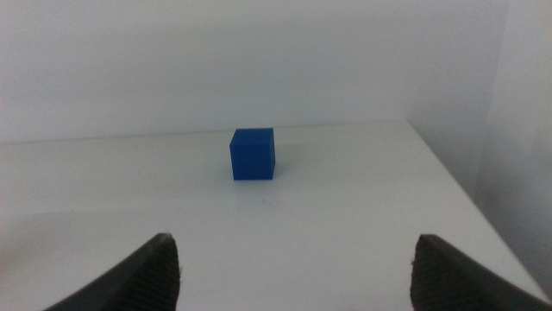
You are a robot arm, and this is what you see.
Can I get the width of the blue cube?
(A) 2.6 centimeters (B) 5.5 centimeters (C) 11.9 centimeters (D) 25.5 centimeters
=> B
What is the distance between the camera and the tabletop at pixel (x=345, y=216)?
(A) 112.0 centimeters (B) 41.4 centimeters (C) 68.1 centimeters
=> B
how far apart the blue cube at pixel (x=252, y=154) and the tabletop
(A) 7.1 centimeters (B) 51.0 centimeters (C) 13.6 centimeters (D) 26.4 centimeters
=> C
